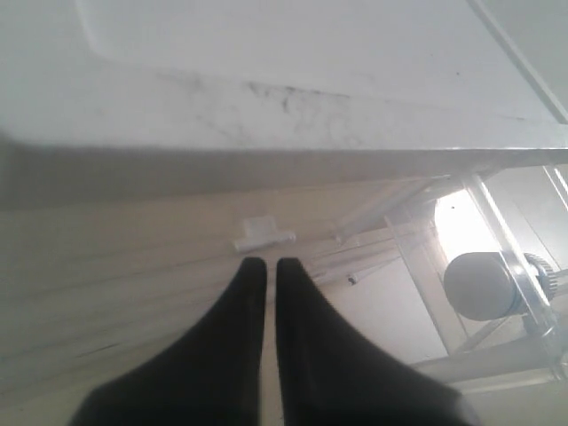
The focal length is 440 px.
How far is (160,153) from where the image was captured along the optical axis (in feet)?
0.226

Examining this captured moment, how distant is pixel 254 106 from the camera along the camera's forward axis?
0.089 metres

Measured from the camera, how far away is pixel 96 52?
0.230 ft

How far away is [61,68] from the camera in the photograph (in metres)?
0.064

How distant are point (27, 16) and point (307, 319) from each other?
0.224 ft

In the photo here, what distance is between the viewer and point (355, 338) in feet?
0.255

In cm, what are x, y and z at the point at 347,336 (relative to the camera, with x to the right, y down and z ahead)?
(1.2, 2.6, 7.8)

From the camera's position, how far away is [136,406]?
0.051m

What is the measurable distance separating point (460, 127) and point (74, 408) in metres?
0.260

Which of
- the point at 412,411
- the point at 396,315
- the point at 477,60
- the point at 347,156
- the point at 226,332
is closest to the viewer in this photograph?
the point at 412,411

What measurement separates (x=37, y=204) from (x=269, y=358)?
321 mm

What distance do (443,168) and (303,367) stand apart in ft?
0.370

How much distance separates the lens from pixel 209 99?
0.081m

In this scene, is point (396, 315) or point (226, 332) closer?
point (226, 332)

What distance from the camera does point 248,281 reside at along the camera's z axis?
100 millimetres

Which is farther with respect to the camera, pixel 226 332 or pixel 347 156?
pixel 347 156

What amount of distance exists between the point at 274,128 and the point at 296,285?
0.036 m

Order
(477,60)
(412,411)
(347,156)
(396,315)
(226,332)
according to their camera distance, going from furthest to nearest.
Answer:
(396,315)
(477,60)
(347,156)
(226,332)
(412,411)

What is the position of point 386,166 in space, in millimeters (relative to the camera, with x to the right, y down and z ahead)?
(30, -8, 126)

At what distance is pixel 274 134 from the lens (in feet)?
0.289

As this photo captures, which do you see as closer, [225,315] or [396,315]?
[225,315]

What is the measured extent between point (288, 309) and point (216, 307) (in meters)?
0.015

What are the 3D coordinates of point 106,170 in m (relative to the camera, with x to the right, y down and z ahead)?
(-0.026, -0.003, 0.065)
